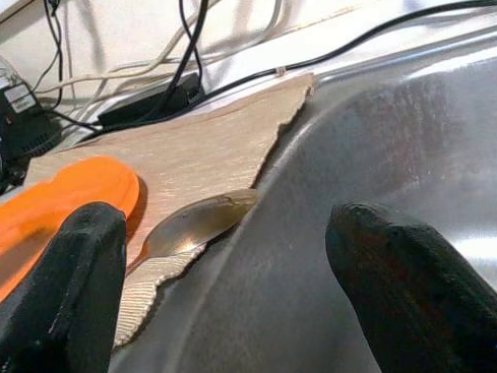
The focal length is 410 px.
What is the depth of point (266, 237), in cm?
23.5
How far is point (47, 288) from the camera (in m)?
0.066
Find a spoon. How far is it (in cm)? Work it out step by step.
Location: (197, 223)
Opposite edges: (140, 252), (256, 193)
Size in the image = sqrt((256 - 140)^2 + (252 - 193)^2) = 130 px
Real size: about 7.0 cm
Distance = focal length * real size / size in the image = 410 * 7.0 / 130 = 22.1 cm
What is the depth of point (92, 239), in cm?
8.0
